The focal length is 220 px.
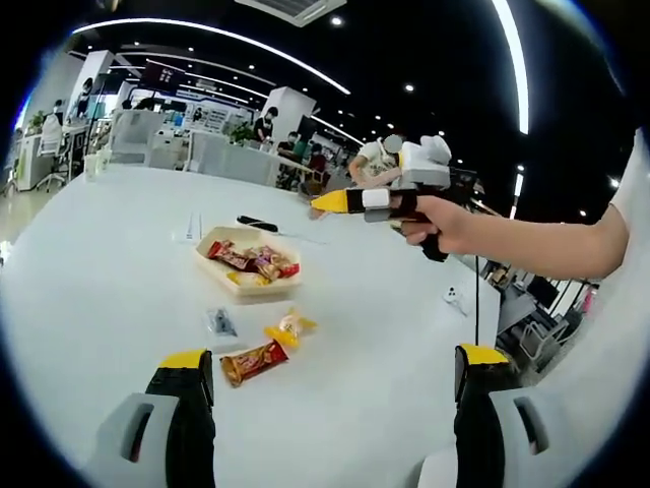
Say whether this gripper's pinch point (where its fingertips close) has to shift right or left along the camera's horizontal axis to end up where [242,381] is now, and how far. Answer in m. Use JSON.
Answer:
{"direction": "left", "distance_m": 0.095}

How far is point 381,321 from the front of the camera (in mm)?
418

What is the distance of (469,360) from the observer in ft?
0.26

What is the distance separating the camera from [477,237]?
227mm

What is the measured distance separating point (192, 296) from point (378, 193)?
0.962 feet

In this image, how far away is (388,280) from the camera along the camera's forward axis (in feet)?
2.05

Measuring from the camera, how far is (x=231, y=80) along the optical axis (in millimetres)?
4198

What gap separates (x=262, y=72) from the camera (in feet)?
12.34

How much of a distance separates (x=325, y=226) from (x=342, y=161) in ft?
16.37

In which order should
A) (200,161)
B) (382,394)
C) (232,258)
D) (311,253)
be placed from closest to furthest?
(382,394)
(232,258)
(311,253)
(200,161)

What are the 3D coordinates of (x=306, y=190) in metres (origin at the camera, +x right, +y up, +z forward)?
(-0.118, 0.294, 1.031)

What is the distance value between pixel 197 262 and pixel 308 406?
0.975 feet

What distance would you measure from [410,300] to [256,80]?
20.763 ft

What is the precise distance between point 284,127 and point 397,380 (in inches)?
220.21

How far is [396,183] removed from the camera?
27.7cm

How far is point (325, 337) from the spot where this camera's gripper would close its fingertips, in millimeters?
213

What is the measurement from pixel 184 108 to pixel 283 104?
123.43 inches

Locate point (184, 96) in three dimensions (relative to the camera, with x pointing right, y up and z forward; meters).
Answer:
(-4.300, 4.542, 3.986)

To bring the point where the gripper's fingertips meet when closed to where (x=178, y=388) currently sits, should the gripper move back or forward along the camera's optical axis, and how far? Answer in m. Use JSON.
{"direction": "back", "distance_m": 0.071}

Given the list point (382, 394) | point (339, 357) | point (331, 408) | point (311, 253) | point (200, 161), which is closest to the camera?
point (331, 408)

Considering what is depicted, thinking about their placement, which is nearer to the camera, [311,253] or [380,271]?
[311,253]

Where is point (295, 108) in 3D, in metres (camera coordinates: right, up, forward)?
(-0.889, 3.595, 4.558)

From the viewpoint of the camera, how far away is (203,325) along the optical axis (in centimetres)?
23.5

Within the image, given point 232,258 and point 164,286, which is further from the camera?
point 232,258

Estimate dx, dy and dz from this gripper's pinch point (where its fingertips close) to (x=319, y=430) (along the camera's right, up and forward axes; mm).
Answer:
(-9, -147, 51)

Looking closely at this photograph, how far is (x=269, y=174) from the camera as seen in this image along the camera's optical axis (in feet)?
3.77

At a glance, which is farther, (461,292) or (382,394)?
(461,292)
